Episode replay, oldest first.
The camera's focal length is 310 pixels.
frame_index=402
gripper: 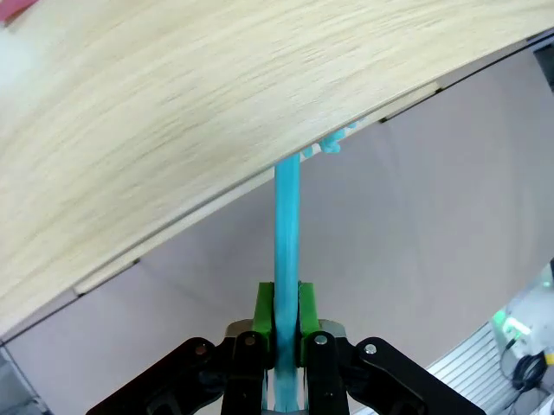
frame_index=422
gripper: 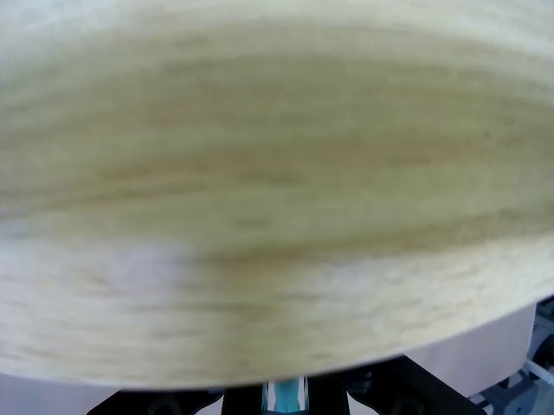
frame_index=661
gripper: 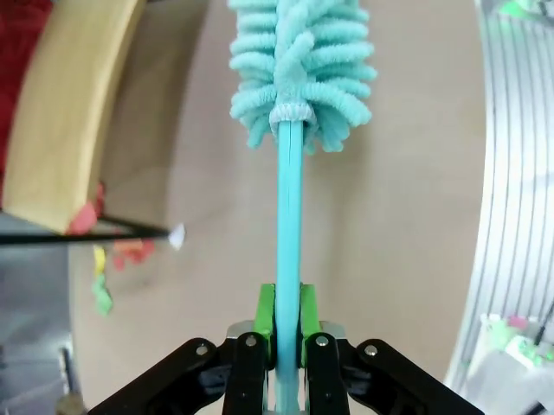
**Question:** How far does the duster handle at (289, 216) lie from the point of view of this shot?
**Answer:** ~11.8 centimetres

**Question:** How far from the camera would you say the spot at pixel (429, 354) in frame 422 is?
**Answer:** ~40.4 centimetres

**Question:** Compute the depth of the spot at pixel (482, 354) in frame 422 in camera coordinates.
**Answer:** ~41.9 centimetres

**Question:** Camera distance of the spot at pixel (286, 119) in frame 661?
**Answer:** ~11.0 centimetres

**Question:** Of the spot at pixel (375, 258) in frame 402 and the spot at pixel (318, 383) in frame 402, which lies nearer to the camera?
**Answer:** the spot at pixel (318, 383) in frame 402

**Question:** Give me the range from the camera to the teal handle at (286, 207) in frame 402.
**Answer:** ~11.9 centimetres

